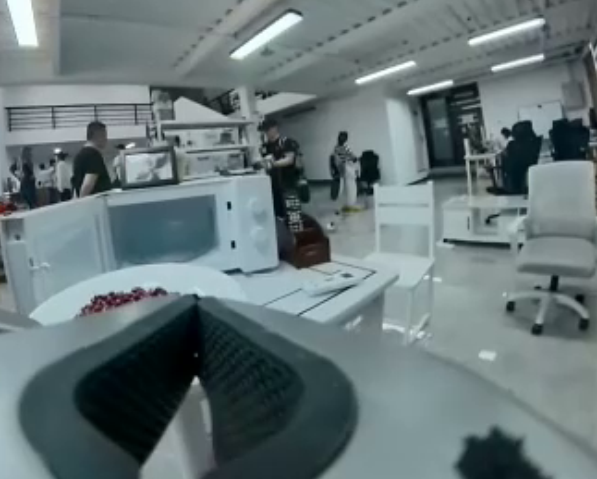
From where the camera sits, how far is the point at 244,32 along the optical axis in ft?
9.036

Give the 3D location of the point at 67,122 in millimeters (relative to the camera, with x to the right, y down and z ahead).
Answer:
(-3706, -1756, 3187)

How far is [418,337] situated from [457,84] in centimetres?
523.4

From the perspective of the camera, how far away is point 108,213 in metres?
0.558

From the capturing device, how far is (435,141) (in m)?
5.355

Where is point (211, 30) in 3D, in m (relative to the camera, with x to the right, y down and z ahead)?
(-0.933, -2.554, 2.674)

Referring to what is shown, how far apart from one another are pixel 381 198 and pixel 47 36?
3.713 metres

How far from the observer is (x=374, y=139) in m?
5.117

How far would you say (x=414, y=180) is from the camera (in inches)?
219.91

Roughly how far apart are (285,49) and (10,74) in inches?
160.58

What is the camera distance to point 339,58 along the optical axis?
4.270 metres

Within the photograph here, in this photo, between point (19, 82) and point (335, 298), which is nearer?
point (335, 298)

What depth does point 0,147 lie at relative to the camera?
103.69 inches

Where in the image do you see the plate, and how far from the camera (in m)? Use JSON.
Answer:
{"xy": [161, 278], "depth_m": 0.217}

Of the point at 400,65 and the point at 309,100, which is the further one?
the point at 309,100

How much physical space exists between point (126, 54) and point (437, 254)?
4.454 metres

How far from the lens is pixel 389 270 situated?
70.6cm

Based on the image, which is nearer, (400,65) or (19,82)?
(19,82)
